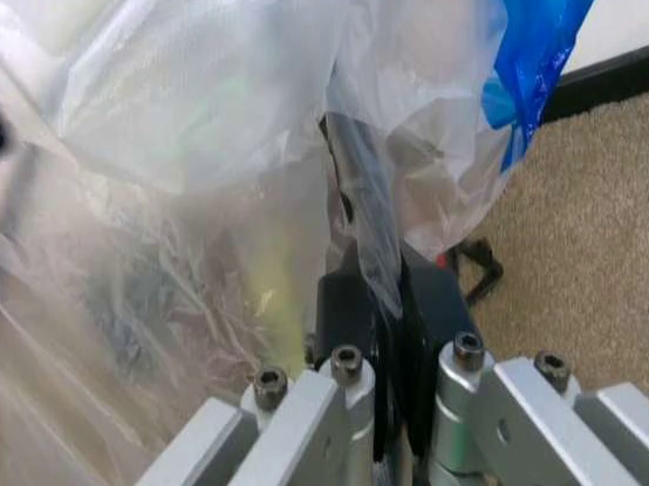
**Question:** Let me know the depth of pixel column 637, row 86. (in millimeters)
**Answer:** Approximately 411 millimeters.

**Question:** Estimate the camera's range to pixel column 528, row 260. (in millimeters)
**Answer:** I'd say 411 millimeters.

**Question:** For this image, determine the depth of pixel column 582, row 335. (in millimeters)
**Answer:** I'd say 363 millimeters.

**Question:** Report the depth value at pixel column 457, row 409. (in millimeters)
**Answer:** Pixel column 457, row 409 sits about 85 millimeters away.

